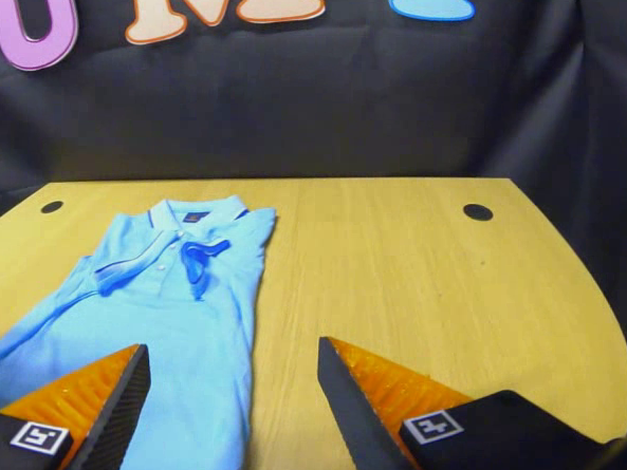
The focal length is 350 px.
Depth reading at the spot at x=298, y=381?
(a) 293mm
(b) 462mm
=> (a) 293mm
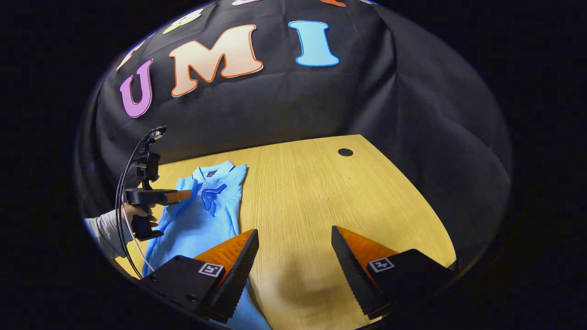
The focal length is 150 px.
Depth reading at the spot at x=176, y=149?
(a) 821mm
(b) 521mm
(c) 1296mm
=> (b) 521mm
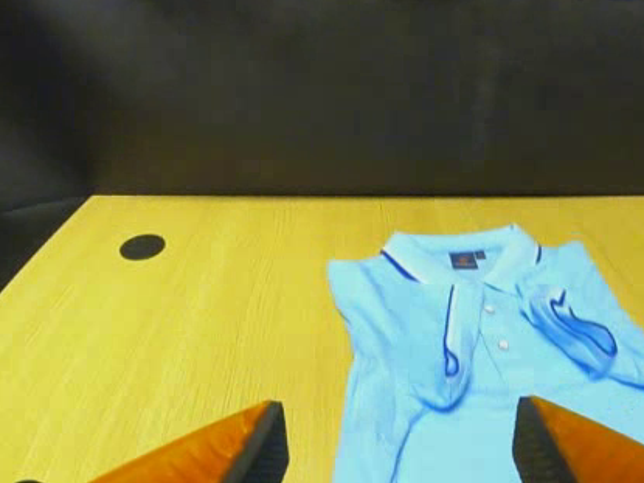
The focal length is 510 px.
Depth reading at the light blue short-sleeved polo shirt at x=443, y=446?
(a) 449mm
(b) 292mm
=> (b) 292mm
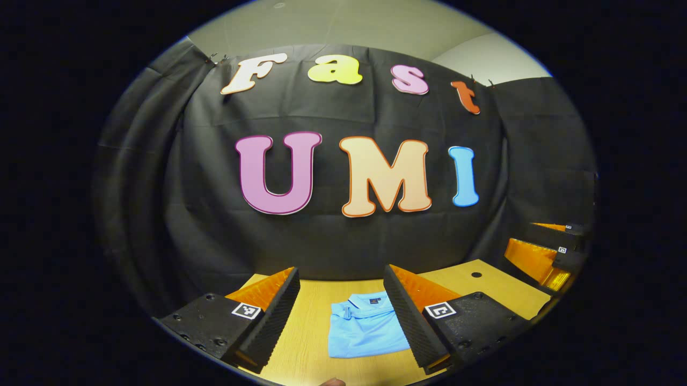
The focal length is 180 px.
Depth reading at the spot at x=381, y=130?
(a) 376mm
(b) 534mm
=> (b) 534mm
